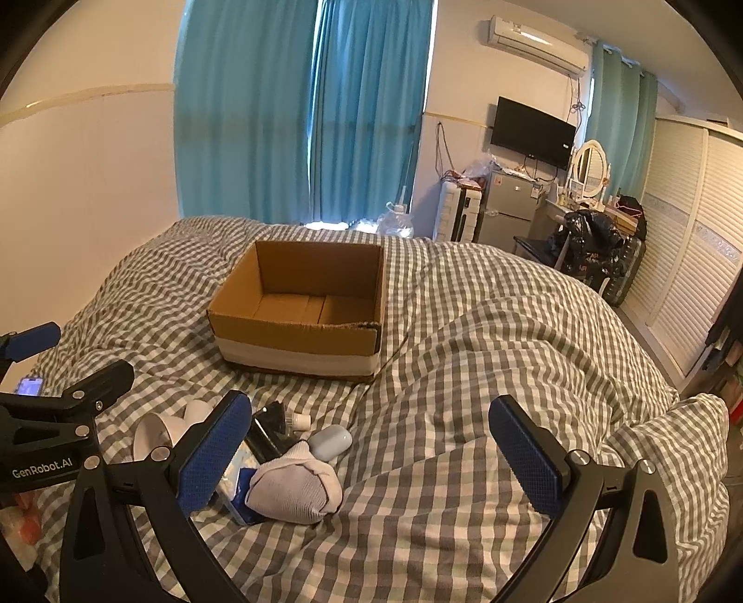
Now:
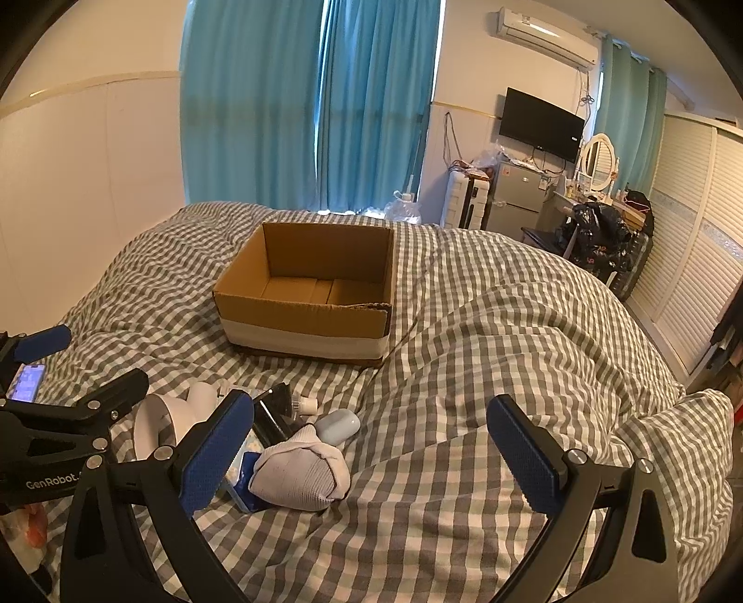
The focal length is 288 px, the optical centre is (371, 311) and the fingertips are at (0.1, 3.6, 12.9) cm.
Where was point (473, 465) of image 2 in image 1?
[459, 479]
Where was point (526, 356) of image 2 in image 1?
[514, 372]
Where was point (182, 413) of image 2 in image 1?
[179, 429]
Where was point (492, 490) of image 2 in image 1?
[478, 504]
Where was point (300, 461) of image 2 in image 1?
[294, 476]
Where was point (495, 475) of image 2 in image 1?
[481, 489]
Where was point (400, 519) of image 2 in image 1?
[389, 531]
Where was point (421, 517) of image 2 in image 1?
[409, 529]
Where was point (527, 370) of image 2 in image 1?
[514, 386]
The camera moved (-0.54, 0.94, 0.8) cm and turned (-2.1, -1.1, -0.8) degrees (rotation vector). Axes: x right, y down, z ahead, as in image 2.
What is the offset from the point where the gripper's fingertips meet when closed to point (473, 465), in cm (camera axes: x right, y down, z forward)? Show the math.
In image 1: (459, 479)
Lens distortion: too large to triangulate
Depth: about 17.1 cm
Right of the camera: about 7.2 cm
Down from the camera: about 10.7 cm
From the fingertips = (right, down, depth) - fingertips = (7.2, 10.7, 17.1) - (0.1, 3.6, 12.9) = (7.1, 7.1, 4.2) cm
Is that point where the fingertips would close? no
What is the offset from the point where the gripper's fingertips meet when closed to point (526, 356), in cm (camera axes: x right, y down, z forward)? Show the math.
In image 1: (514, 372)
Lens distortion: too large to triangulate
Depth: about 26.3 cm
Right of the camera: about 16.0 cm
Down from the camera: about 4.7 cm
From the fingertips = (right, down, depth) - fingertips = (16.0, 4.7, 26.3) - (0.1, 3.6, 12.9) = (15.9, 1.1, 13.4) cm
Is that point where the fingertips would close? no
